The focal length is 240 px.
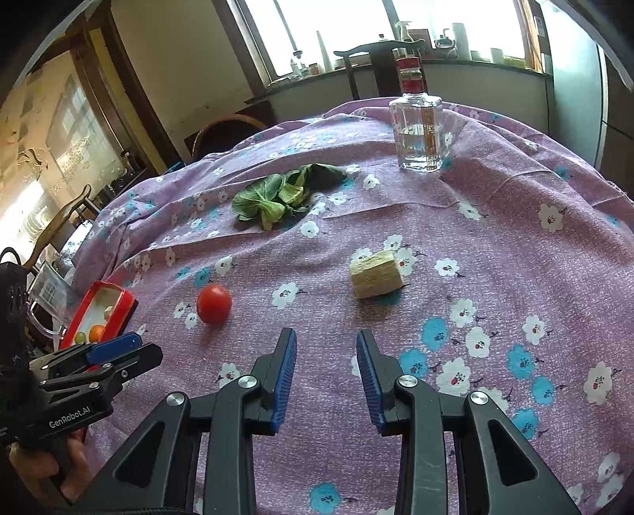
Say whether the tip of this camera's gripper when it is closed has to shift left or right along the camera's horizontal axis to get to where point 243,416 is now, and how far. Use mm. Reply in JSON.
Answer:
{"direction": "left", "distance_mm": 25}

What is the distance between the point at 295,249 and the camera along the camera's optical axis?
220mm

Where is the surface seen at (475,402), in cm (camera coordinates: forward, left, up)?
(6.0, -5.0, -4.2)

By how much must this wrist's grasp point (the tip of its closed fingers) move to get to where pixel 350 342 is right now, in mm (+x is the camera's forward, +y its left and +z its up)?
(28, -18, -10)

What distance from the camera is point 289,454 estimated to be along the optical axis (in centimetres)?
11.7

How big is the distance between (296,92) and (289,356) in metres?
1.525

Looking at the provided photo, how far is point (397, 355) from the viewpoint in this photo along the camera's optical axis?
0.142 metres

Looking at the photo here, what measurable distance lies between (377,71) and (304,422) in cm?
134.9

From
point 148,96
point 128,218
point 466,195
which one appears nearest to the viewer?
point 466,195

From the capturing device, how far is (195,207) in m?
0.373

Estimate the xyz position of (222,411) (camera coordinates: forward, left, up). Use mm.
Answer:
(62, 30, -42)

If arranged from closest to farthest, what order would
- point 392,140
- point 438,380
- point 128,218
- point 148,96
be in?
point 438,380 < point 392,140 < point 128,218 < point 148,96

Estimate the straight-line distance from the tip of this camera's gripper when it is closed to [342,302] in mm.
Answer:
55

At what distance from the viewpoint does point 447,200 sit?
0.693 ft

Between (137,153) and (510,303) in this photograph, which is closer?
(510,303)

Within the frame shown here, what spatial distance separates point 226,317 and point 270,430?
0.154 metres

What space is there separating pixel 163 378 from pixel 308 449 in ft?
0.491

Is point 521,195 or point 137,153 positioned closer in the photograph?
point 521,195

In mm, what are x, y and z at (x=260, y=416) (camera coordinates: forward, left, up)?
(65, 19, -45)

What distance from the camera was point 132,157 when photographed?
3.601 feet

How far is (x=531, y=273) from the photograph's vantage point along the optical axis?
0.138 meters

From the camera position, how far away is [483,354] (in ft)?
0.400

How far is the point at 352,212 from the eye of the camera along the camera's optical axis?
241mm

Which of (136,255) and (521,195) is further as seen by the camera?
(136,255)

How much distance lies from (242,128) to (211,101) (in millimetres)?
332

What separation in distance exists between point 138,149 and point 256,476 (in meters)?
1.774

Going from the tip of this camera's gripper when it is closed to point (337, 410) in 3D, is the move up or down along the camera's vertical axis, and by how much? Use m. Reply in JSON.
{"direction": "down", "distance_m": 0.046}
